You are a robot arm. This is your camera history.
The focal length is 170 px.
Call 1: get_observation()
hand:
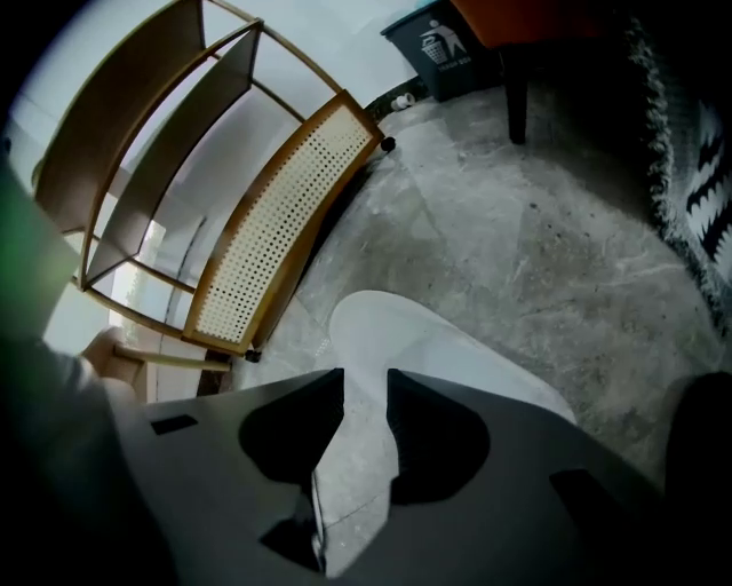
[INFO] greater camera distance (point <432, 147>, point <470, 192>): point <432, 147>
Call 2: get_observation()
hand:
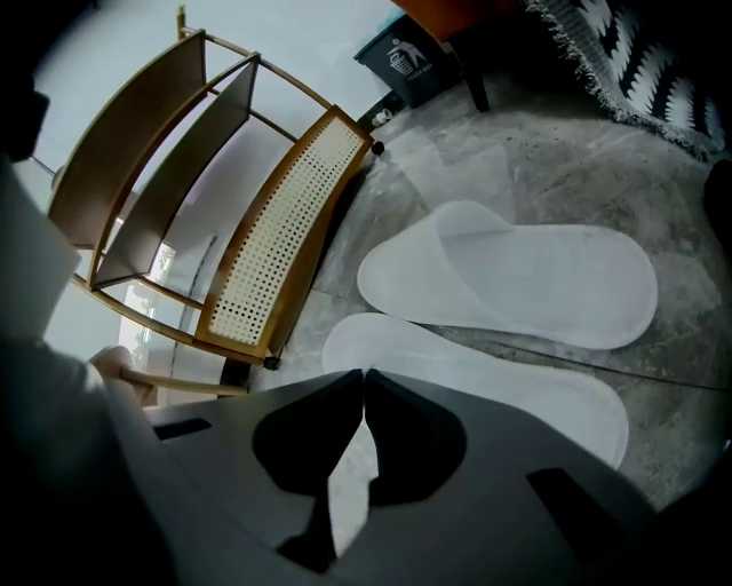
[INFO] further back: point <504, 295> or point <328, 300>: point <328, 300>
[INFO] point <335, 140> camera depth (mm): 341
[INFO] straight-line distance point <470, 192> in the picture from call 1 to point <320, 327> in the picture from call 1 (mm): 297
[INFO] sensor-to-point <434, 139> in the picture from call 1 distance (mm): 297
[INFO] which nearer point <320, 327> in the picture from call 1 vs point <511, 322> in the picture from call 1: point <511, 322> in the picture from call 1
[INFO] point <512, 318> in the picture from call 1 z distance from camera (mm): 119
